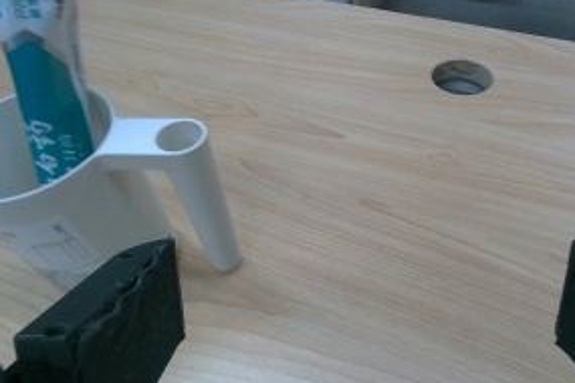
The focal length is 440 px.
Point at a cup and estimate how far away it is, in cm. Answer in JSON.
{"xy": [67, 222], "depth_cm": 18.4}
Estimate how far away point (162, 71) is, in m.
0.39
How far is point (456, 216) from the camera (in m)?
0.27
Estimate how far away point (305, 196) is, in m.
0.29
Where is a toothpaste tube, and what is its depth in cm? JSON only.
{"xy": [35, 13], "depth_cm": 16.3}
